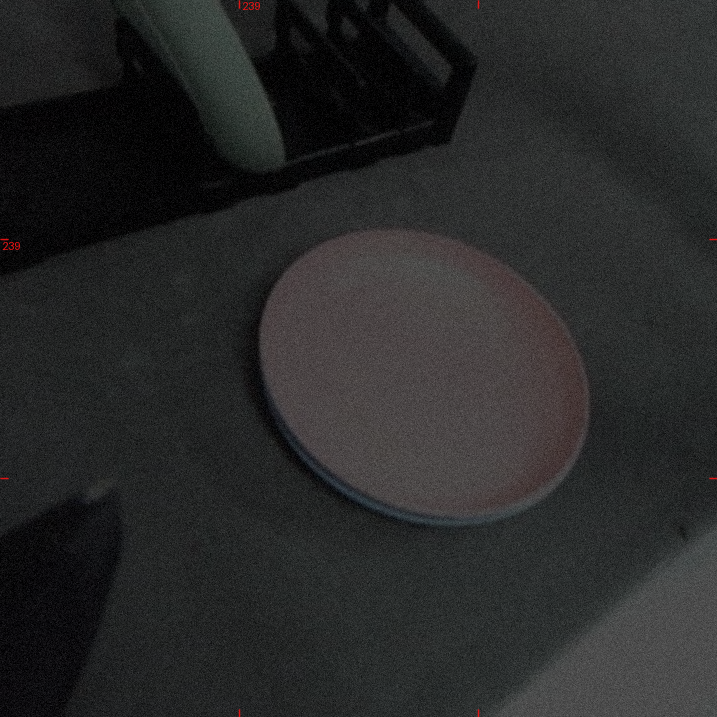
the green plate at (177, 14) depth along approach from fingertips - 15 in.
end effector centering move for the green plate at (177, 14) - Left: 5 in; up: 2 in.
